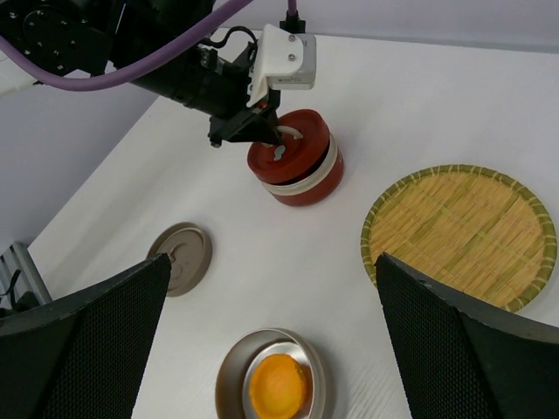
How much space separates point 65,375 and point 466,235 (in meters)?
0.36

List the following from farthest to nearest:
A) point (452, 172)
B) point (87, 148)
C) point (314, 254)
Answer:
point (87, 148), point (314, 254), point (452, 172)

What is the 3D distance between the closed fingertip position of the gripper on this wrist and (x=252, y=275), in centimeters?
31.3

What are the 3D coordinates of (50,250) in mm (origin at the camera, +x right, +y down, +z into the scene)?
(-481, 81, 711)

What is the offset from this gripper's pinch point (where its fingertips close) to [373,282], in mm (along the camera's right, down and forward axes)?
(101, 52, 205)

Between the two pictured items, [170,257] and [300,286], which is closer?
[300,286]

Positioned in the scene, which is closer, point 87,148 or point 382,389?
point 382,389

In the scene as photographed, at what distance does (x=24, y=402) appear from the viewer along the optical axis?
66 mm

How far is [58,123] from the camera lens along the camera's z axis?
762 millimetres

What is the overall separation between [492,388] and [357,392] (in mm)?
299

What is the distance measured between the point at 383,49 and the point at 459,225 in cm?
34.6

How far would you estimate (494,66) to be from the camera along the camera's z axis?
0.44 metres

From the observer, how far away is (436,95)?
0.46 metres

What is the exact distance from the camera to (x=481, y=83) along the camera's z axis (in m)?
0.44

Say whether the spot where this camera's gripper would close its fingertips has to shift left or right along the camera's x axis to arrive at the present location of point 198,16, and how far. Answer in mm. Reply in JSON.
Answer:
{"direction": "left", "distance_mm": 62}

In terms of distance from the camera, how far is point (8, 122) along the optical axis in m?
0.70

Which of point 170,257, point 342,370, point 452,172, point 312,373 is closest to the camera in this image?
point 312,373

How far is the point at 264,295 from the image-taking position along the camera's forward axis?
1.414ft

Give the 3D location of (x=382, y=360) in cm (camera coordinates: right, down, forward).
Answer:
(10.1, 14.7, 33.5)

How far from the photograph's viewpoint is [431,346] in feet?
0.32

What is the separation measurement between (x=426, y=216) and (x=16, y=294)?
771 millimetres

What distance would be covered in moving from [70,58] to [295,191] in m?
0.27

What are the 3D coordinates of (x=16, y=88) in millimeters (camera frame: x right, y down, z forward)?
(-212, -100, 272)

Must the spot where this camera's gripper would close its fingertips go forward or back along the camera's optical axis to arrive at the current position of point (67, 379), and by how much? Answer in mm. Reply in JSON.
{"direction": "back", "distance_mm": 72}

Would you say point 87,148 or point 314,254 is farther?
point 87,148

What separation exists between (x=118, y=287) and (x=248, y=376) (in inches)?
12.56

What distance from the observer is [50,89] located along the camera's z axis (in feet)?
2.38
